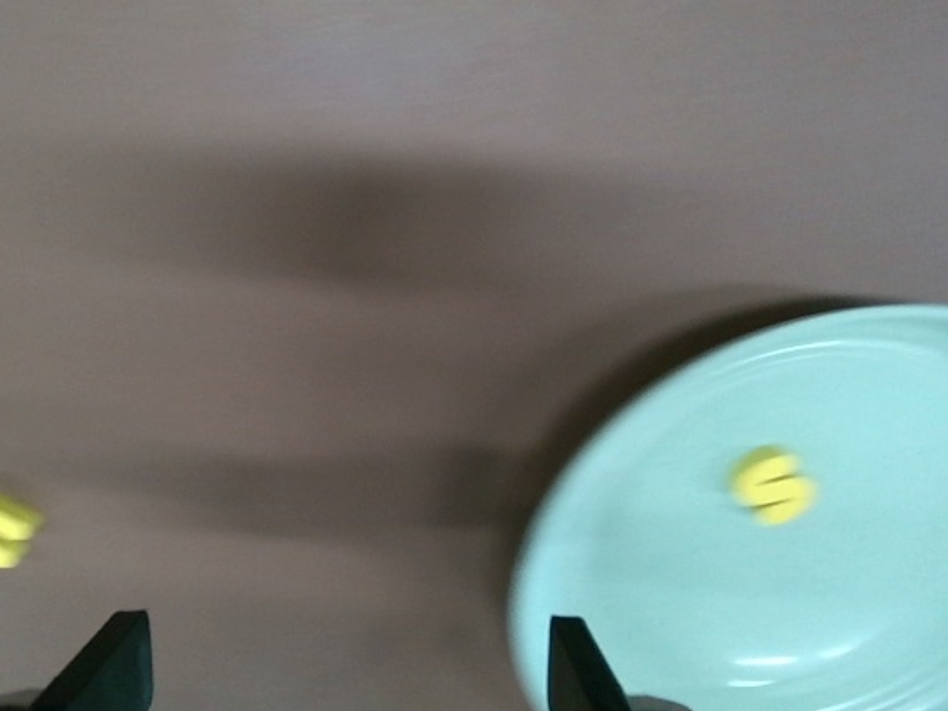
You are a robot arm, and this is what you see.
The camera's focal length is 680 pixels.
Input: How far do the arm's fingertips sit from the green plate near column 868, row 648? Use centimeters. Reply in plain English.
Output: Straight-line range from the fingertips to the green plate near column 868, row 648: 20.6 centimeters.
